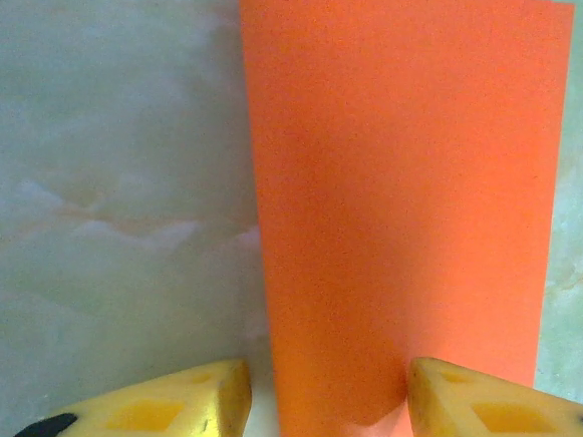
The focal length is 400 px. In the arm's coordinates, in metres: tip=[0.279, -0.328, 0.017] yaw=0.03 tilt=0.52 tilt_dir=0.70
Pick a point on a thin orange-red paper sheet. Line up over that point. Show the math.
Thin orange-red paper sheet: at (406, 106)
Going straight down, the gripper lands at: (324, 351)
Offset right in the image ~ 0.020 m
Offset up in the image ~ 0.057 m
Image right, in the arm's axes = (cos(yaw), sin(yaw)) = (cos(0.03), sin(0.03)) = (1.000, 0.030)
Image up, in the arm's axes = (-sin(yaw), cos(yaw)) = (-0.030, 1.000)
Move = offset right * image right + offset up * image up = 0.020 * (1.000, 0.030) + 0.057 * (-0.030, 1.000) = (0.018, 0.058) m
New position = tip + move = (0.279, -0.328) + (0.018, 0.058) = (0.297, -0.270) m
Length of the move = sqrt(0.018**2 + 0.058**2) = 0.061 m
Already lined up (within 0.02 m)? 0.061 >= 0.02, so no
